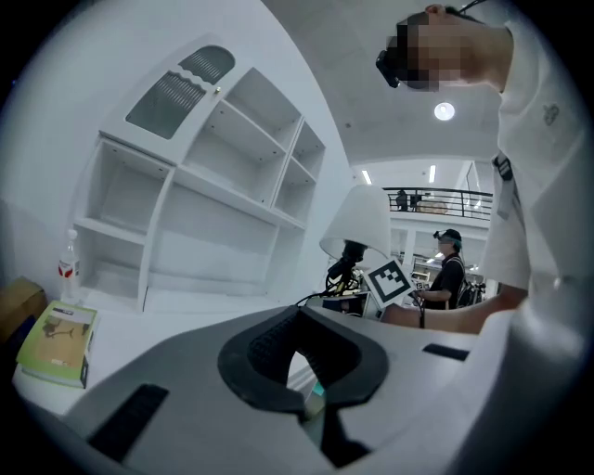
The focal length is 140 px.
In terms of depth, which comes first from the camera: point (x=378, y=162) or point (x=356, y=338)? Reply in plain English.
Answer:
Between point (x=378, y=162) and point (x=356, y=338), the one closer to the camera is point (x=356, y=338).
How much distance separates the camera from point (x=338, y=192)? Reply in plain English.
Answer:
Point (x=338, y=192) lies at roughly 64.5 inches from the camera.
Which one's nearer, point (x=357, y=118) or point (x=307, y=353)? Reply in plain English.
Answer:
Between point (x=357, y=118) and point (x=307, y=353), the lens is nearest to point (x=307, y=353).
Distance between point (x=338, y=192) and point (x=357, y=118) please
Reply in plain English.
Answer:
The direct distance between point (x=338, y=192) and point (x=357, y=118) works out to 163.7 inches.
which one is more distant point (x=252, y=229) or point (x=272, y=171)
Reply in plain English.
Answer:
For point (x=252, y=229) versus point (x=272, y=171), the deeper object is point (x=252, y=229).
I'd like to know the distance between point (x=378, y=162) and point (x=307, y=353). Reply in plain English.
Answer:
Point (x=378, y=162) and point (x=307, y=353) sit about 229.4 inches from each other.
